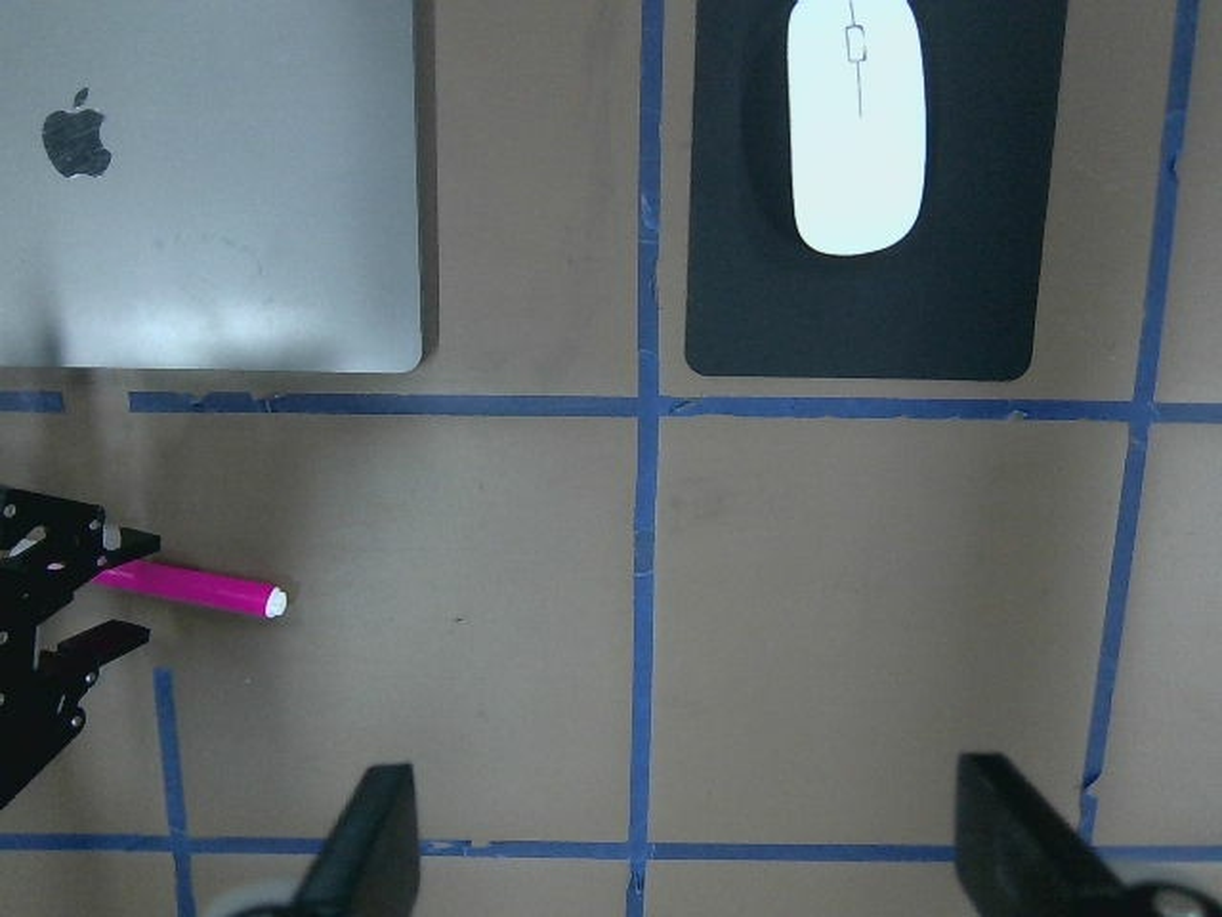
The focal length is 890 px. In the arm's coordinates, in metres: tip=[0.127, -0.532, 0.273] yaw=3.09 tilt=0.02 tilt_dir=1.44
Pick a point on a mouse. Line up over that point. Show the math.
Mouse: at (854, 65)
Spot straight below the gripper: (641, 499)
Error right in the image: about 0.092 m
Error up in the image: about 0.190 m
Image right, in the arm's axes = (cos(yaw), sin(yaw)) = (cos(3.09), sin(3.09)) = (-0.999, 0.052)
Image up, in the arm's axes = (-sin(yaw), cos(yaw)) = (-0.052, -0.999)
Move = error right * image right + error up * image up = 0.092 * (-0.999, 0.052) + 0.190 * (-0.052, -0.999) = (-0.102, -0.185) m
Target = tip + move = (0.127, -0.532) + (-0.102, -0.185) = (0.025, -0.717) m
Length of the move = sqrt((-0.102)^2 + (-0.185)^2) = 0.211 m
Lined up before the move (within 0.02 m)? 0.211 >= 0.02, so no
